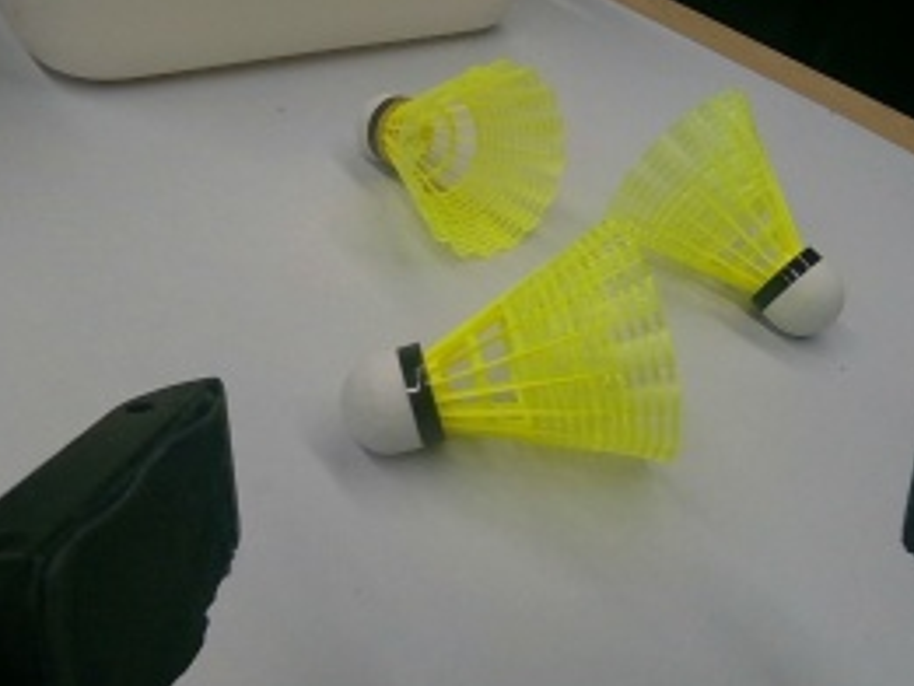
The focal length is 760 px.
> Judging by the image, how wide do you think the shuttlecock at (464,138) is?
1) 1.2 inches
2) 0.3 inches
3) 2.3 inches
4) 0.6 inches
3)
